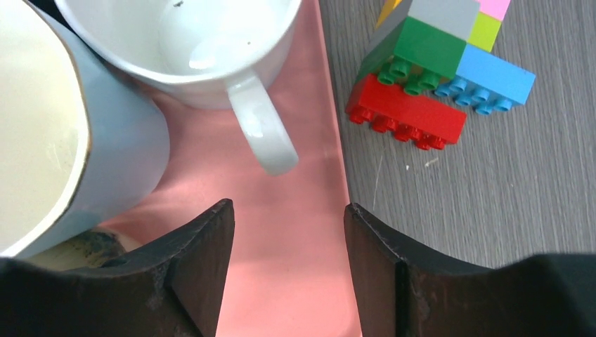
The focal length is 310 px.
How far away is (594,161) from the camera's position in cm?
22.1

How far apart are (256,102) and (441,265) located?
8.3cm

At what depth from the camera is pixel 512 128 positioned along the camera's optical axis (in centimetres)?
21.3

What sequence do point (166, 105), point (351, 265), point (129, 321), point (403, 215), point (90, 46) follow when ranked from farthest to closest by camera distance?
point (403, 215) → point (166, 105) → point (351, 265) → point (90, 46) → point (129, 321)

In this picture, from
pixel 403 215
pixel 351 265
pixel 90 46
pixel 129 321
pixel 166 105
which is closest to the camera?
pixel 129 321

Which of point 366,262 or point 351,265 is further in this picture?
point 351,265

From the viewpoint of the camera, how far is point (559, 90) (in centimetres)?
21.6

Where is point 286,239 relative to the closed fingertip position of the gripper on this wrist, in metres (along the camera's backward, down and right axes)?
(-0.050, 0.026, -0.002)

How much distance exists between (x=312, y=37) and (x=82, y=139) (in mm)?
152

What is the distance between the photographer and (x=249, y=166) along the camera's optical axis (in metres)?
0.195

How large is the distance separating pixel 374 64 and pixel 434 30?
0.109ft

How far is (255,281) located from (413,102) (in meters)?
0.148

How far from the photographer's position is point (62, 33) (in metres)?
0.082

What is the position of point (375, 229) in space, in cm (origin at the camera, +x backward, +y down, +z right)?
(-10.4, 1.9, 2.8)

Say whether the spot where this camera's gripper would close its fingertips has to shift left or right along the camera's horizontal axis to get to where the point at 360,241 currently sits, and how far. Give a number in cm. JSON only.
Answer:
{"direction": "right", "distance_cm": 2.7}

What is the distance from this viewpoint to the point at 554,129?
217 millimetres

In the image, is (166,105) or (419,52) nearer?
(419,52)

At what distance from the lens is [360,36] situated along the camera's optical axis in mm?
200

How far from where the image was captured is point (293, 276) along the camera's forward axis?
20.1 cm

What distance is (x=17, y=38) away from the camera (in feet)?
0.275

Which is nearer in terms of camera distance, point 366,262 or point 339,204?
point 366,262

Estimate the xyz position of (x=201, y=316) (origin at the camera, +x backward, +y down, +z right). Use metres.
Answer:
(-0.097, 0.046, -0.030)

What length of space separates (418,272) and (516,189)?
20.3 cm

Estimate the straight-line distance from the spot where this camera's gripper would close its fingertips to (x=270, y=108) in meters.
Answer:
0.054

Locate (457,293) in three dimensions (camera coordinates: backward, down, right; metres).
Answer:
(-0.048, 0.019, 0.026)

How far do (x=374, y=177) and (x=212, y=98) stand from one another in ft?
0.396

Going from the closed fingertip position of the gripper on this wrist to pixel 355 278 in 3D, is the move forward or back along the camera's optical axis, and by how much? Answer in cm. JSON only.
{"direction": "back", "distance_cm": 2.7}
